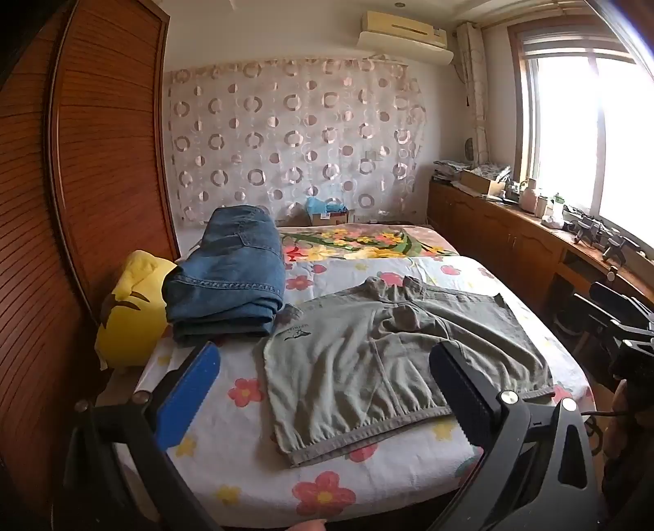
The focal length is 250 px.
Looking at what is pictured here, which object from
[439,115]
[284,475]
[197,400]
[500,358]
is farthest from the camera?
[439,115]

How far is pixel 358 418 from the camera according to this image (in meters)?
0.230

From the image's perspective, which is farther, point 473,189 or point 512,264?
point 473,189

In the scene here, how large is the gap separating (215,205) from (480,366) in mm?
2195

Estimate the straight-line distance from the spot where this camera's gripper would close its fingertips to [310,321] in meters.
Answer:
0.253

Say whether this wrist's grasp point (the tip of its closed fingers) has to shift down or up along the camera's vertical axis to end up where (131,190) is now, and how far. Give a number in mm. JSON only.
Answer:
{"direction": "up", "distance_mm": 362}

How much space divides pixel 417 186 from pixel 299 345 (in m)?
2.211

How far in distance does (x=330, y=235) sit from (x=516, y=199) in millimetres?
1463

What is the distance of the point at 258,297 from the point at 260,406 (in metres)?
0.142

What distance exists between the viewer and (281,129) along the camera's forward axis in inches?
70.22

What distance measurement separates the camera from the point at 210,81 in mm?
1460

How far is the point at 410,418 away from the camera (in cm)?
22.2

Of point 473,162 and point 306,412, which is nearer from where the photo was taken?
point 306,412

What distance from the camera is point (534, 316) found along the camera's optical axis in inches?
14.14

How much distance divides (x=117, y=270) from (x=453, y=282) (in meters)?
1.025

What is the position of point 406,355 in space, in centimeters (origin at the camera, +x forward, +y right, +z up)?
(30.8, 10.7, -11.2)

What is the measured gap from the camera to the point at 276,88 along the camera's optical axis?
160.3 cm

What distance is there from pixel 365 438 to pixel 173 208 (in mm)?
2349

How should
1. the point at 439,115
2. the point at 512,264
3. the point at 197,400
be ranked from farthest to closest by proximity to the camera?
the point at 439,115, the point at 512,264, the point at 197,400

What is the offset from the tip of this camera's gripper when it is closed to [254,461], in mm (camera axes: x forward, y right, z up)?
(54, -68, -149)

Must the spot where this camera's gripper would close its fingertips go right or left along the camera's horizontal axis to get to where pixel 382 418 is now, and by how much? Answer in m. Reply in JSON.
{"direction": "right", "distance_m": 0.060}

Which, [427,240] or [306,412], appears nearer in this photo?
[306,412]

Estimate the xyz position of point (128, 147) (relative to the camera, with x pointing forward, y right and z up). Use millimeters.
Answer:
(681, -790, 501)

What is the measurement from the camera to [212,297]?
305 mm

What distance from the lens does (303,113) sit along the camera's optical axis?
174.5 centimetres

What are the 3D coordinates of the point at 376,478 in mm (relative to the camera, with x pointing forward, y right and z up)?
(170, 47, -192)

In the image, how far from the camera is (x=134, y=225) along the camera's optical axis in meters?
0.792
